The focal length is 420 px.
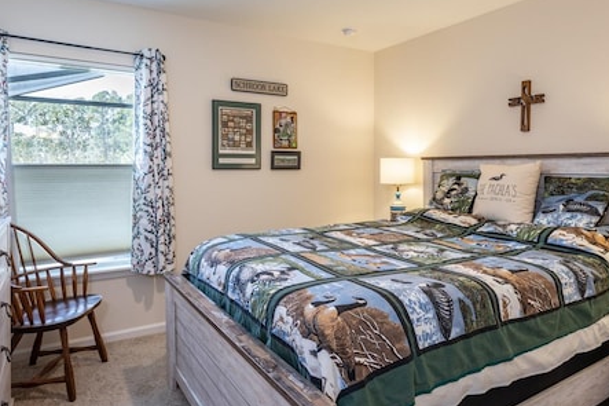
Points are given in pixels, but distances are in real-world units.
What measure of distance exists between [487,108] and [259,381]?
280 centimetres

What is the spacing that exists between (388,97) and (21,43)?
3.11 meters

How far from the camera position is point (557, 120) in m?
2.85

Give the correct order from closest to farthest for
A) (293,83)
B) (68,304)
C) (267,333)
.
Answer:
(267,333) < (68,304) < (293,83)

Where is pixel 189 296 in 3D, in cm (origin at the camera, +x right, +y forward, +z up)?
(-58, 217, -47)

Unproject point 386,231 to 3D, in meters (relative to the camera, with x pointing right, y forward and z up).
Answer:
(0.56, 2.82, -0.19)

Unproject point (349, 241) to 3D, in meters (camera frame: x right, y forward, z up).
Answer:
(0.27, 2.49, -0.22)

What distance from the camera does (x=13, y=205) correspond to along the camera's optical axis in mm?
2963

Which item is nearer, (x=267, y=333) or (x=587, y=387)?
(x=267, y=333)

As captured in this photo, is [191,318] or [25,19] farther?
[25,19]

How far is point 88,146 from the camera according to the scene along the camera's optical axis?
3.21m

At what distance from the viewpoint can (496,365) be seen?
1.62m

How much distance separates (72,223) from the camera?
10.5 feet

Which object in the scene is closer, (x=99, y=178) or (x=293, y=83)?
(x=99, y=178)

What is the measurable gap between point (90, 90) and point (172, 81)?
596 mm

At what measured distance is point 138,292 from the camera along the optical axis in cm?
334

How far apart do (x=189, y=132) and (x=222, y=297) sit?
6.08ft

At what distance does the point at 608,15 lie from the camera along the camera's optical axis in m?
2.51

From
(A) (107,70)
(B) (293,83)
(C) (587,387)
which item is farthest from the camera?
(B) (293,83)

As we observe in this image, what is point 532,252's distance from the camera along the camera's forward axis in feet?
7.19

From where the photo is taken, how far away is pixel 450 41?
11.6 feet

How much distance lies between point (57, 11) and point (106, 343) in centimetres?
239

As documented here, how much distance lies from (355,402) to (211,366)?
0.92m
